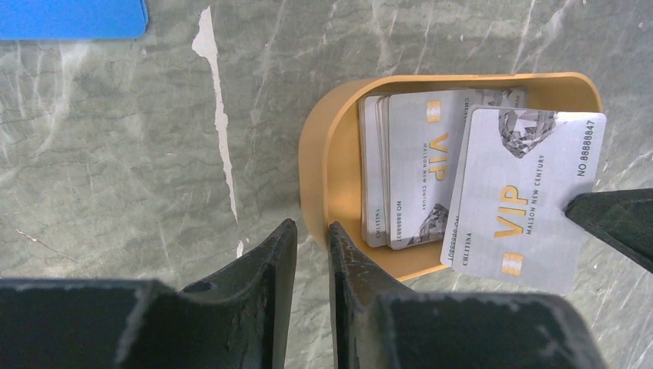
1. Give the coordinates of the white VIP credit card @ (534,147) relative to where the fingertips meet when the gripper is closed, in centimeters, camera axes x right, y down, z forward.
(10.3, -3.5, 0.4)
